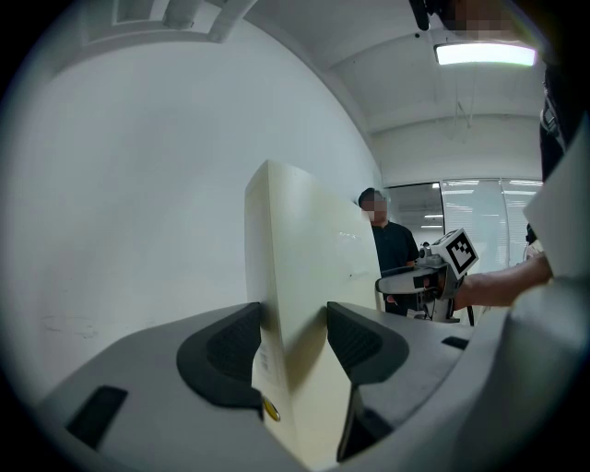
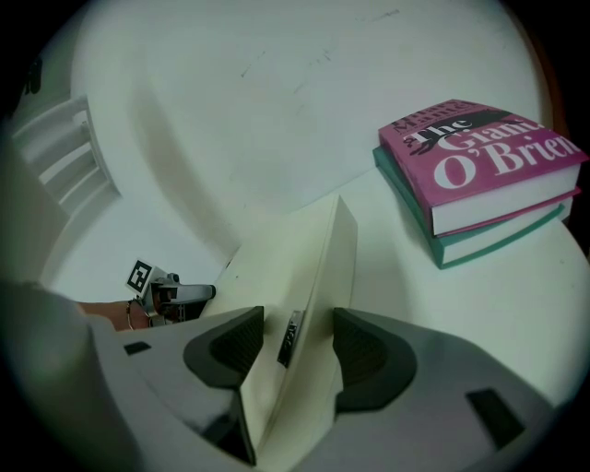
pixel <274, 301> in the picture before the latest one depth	9.0cm
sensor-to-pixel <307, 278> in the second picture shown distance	10.0cm
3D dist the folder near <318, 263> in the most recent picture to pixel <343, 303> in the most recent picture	4.5cm
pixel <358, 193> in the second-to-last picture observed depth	118.0cm
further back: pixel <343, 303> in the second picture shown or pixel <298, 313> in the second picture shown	pixel <343, 303> in the second picture shown
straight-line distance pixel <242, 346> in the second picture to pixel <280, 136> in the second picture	32.4cm
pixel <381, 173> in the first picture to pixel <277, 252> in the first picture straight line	286.8cm
